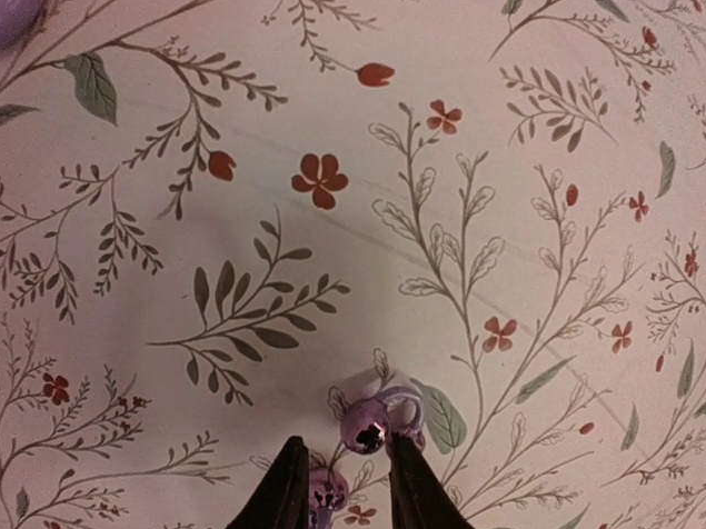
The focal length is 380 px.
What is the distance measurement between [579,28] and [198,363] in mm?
195

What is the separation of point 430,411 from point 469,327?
3.2 centimetres

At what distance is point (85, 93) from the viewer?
10.2cm

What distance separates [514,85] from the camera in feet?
0.382

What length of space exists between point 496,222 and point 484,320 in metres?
0.033

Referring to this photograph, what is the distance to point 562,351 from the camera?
127 millimetres

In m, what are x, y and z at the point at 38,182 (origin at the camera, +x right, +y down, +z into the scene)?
(-0.115, -0.029, 0.103)

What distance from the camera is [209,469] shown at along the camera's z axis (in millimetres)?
118

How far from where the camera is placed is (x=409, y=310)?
11.9 cm

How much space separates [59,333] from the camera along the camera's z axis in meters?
0.109

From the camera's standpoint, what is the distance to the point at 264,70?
108 millimetres

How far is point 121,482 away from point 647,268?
235 mm

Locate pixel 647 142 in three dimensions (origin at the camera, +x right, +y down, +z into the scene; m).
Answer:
(0.127, -0.052, 0.124)

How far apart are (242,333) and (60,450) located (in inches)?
4.05

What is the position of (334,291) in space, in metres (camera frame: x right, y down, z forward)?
(-0.006, 0.008, 0.117)

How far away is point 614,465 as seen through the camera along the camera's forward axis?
13.7cm

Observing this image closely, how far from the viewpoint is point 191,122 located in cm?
10.8

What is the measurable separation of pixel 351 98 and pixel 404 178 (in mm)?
30
